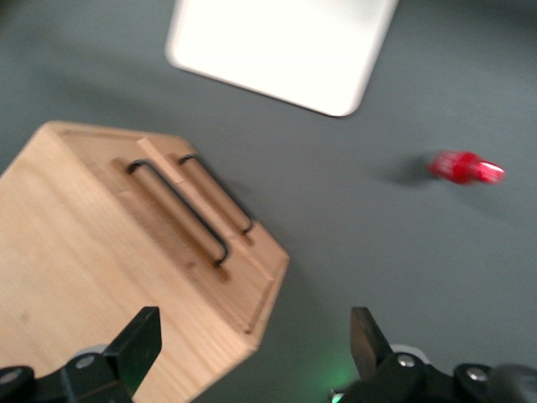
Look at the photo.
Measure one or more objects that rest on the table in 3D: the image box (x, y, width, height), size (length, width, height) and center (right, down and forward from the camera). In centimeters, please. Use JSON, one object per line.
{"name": "red bottle", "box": [428, 150, 77, 35], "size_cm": [4.8, 4.5, 18.2], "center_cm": [29.7, -5.5, 50.8]}

